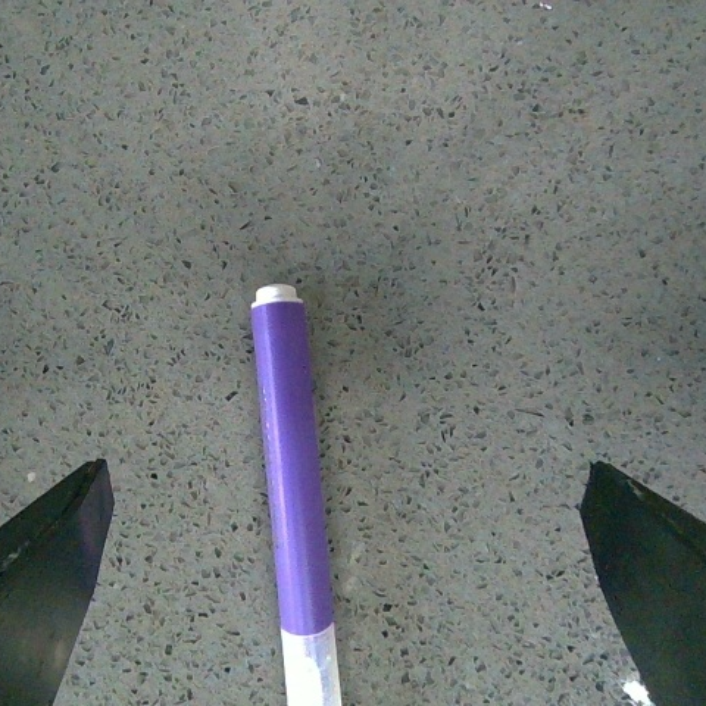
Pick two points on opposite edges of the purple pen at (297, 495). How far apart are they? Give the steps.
Physical size ≈ 1.5 cm
Endpoints: (268, 498), (321, 493)
Apparent size = √((321 − 268)² + (498 − 493)²) = 53 px
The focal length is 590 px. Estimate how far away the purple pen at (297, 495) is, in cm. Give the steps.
Depth = focal length × physical size ÷ apparent size = 590 × 1.5 ÷ 53 = 16.7 cm
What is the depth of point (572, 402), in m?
0.168
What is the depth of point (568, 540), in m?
0.165
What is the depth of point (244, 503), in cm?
16.9
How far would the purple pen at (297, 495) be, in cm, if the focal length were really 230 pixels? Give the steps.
Depth = focal length × physical size ÷ apparent size = 230 × 1.5 ÷ 53 = 6.5 cm
